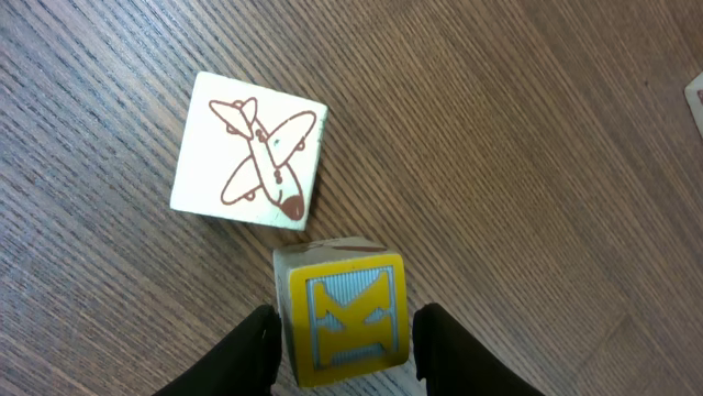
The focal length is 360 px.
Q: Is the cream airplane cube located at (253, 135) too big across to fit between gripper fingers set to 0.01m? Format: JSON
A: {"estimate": true}
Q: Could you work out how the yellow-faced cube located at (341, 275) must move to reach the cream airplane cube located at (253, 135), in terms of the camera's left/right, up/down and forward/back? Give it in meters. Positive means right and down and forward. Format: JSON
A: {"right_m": -0.02, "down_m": -0.03, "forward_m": -0.01}
